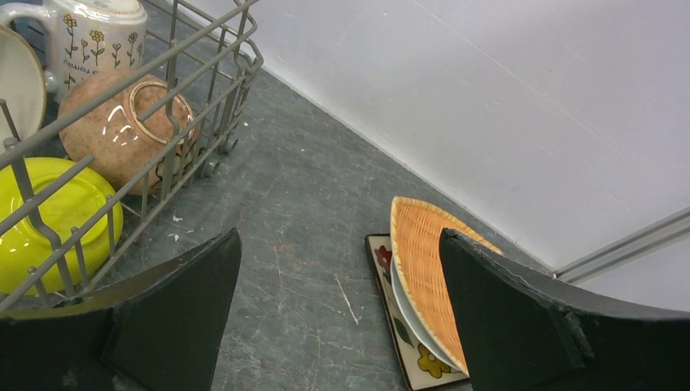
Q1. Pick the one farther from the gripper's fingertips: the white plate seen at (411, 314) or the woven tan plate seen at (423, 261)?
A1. the woven tan plate

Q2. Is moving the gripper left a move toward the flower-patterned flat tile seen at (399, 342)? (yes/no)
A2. no

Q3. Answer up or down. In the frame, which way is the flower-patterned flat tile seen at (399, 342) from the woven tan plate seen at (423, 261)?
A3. down

